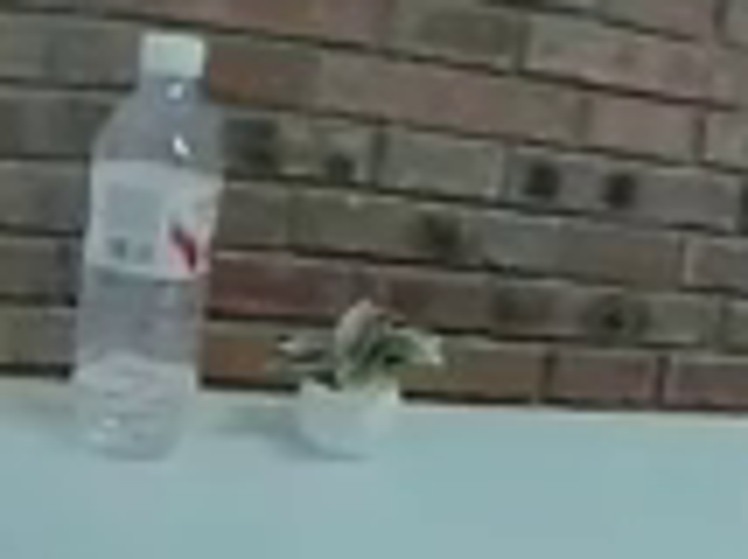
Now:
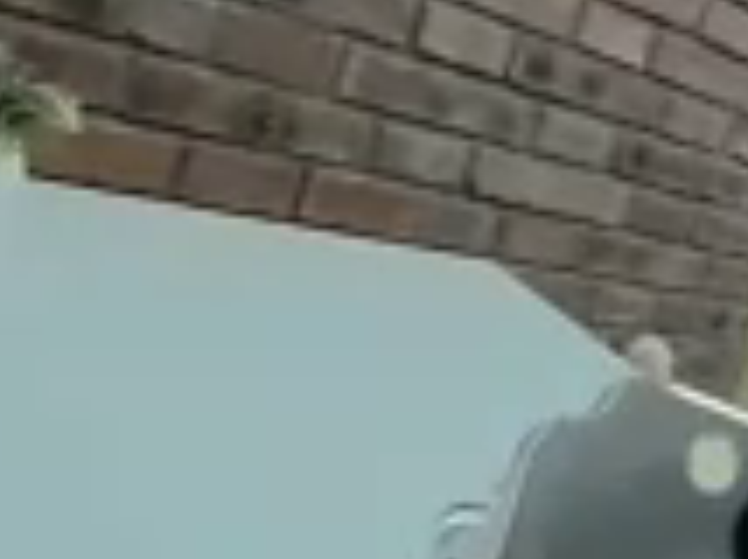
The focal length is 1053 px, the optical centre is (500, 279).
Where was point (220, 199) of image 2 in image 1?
[587, 395]
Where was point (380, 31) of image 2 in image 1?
[710, 219]
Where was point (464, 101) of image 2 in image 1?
out of view
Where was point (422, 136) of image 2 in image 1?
out of view
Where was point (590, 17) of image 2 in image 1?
out of view
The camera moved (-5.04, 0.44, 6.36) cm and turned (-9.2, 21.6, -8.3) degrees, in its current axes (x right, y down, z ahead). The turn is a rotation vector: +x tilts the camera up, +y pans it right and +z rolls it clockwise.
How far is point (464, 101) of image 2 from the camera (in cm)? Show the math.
Match in image 1: out of view, so can't triangulate
Estimated depth ≈ 98.9 cm
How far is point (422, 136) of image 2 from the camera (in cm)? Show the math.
Match in image 1: out of view, so can't triangulate
Estimated depth ≈ 97.8 cm
